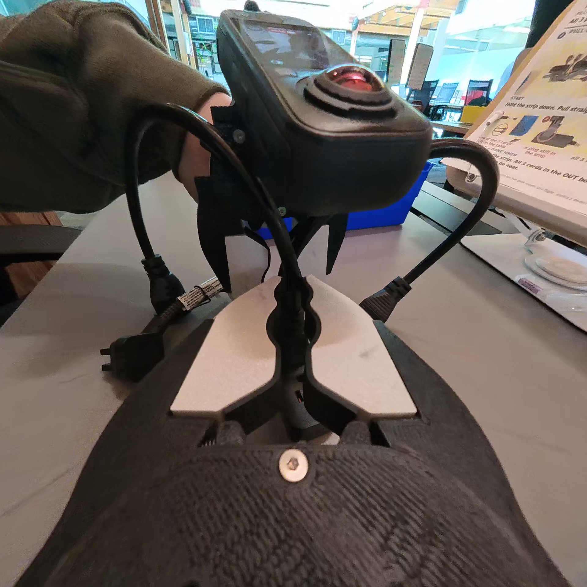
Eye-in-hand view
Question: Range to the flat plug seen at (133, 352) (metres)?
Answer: About 0.189 metres

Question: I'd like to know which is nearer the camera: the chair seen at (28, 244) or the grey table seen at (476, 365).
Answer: The grey table

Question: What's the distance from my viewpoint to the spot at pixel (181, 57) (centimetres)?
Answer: About 426.7 centimetres

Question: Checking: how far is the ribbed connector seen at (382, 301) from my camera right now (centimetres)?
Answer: About 22.2 centimetres

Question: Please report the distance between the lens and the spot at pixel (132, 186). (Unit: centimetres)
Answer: About 15.0 centimetres

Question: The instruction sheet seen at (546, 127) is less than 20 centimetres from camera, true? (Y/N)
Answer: N

